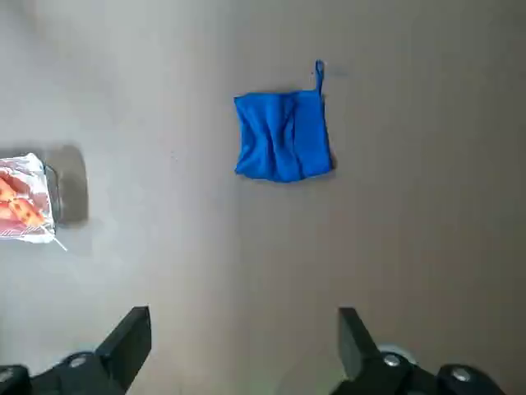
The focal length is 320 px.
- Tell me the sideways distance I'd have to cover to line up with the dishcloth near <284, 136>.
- Right: 4.2cm
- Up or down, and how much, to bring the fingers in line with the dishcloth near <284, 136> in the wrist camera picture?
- Up: 11.5cm
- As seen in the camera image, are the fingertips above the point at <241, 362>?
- Yes
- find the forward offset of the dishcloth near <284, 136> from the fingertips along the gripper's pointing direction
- 39.6cm
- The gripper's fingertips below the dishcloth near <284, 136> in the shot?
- Yes
